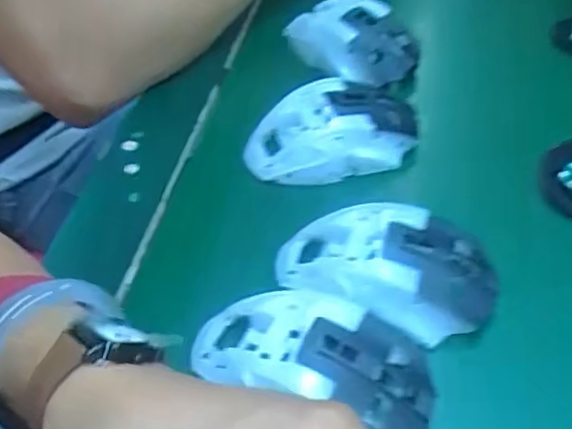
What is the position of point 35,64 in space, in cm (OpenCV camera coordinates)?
(-16.3, -9.8, 41.1)

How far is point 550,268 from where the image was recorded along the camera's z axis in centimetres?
34.1

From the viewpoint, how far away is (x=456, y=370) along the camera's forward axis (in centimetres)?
29.7

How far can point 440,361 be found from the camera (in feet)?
0.995

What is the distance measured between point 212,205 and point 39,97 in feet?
0.454

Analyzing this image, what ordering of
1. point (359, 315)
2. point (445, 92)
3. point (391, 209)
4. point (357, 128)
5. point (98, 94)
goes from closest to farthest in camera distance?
point (359, 315) < point (391, 209) < point (357, 128) < point (98, 94) < point (445, 92)

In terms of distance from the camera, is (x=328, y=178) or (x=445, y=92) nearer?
(x=328, y=178)

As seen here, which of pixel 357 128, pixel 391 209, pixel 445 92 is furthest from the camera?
pixel 445 92

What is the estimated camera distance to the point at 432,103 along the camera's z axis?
0.925 meters

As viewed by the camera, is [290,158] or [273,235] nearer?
[290,158]

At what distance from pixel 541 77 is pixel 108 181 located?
0.616m

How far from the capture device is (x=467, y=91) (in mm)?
904

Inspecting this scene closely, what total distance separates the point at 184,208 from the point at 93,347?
258mm

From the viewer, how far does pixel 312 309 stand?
289mm

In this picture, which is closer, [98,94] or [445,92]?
[98,94]

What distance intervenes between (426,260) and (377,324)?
0.145 feet

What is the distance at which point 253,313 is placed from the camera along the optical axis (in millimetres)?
303

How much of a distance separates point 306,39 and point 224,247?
0.576 feet

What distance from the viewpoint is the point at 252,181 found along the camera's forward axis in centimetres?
40.6

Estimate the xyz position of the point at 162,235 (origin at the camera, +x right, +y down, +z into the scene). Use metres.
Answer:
(-0.094, 0.016, 0.477)

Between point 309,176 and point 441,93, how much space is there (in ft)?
1.928

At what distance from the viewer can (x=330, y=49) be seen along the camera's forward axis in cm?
45.8

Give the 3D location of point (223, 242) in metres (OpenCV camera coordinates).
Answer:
(-0.046, 0.021, 0.458)
